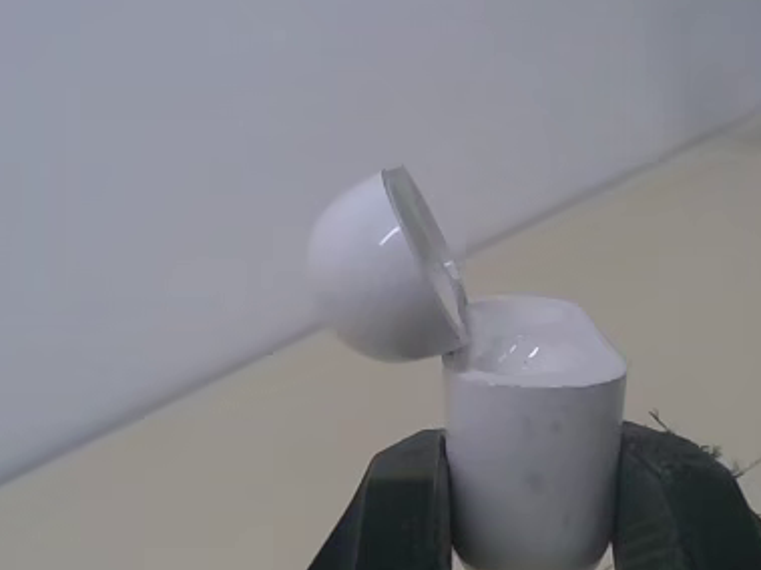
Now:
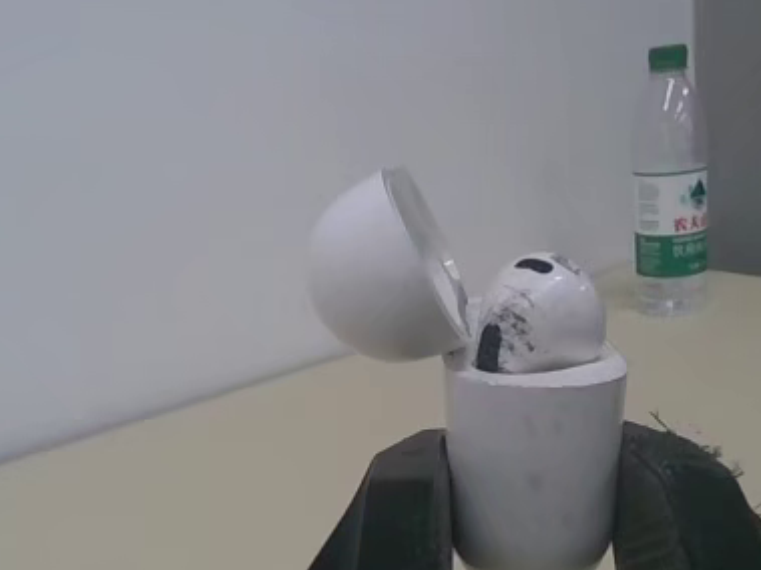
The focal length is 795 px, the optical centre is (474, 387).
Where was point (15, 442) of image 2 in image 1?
[195, 374]
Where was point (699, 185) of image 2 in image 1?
out of view
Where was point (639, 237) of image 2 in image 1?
out of view
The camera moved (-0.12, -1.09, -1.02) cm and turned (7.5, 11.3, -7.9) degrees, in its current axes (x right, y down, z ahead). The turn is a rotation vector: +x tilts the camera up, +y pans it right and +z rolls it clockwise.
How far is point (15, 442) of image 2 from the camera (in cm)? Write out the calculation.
In image 1: (195, 374)
Lens distortion: too large to triangulate
Estimated depth ≈ 58.2 cm
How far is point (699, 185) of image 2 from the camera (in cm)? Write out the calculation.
In image 1: out of view, so can't triangulate
Estimated depth ≈ 72.0 cm
